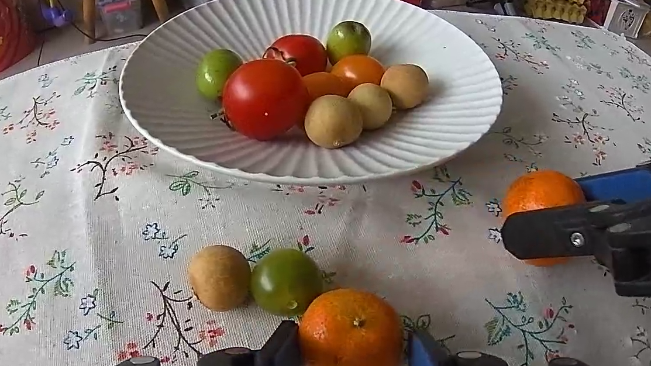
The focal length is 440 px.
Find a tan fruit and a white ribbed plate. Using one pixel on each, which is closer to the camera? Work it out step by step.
Tan fruit: at (218, 270), depth ≈ 15.5 cm
White ribbed plate: at (162, 103), depth ≈ 19.6 cm
Compare the depths: 15.5 < 19.6
Closer to the camera: tan fruit
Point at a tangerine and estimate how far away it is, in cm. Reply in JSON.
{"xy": [348, 333], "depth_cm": 13.5}
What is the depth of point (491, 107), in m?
0.203
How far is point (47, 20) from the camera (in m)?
0.881
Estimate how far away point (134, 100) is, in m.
0.184
